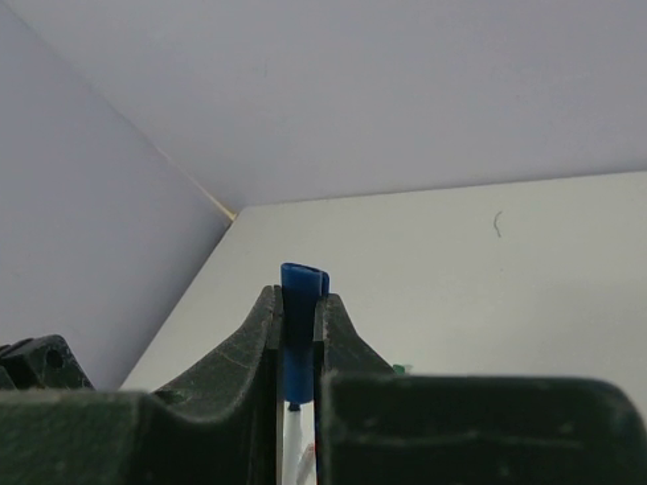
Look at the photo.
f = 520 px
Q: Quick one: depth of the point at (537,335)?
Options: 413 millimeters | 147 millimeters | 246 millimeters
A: 413 millimeters
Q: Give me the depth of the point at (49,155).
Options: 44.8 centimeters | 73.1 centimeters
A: 73.1 centimeters
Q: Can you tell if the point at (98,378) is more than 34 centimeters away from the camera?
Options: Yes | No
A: Yes
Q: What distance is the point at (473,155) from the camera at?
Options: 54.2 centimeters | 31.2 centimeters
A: 54.2 centimeters
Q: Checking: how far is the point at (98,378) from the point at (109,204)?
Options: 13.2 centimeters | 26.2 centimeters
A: 26.2 centimeters
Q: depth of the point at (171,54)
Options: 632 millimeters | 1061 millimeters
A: 632 millimeters
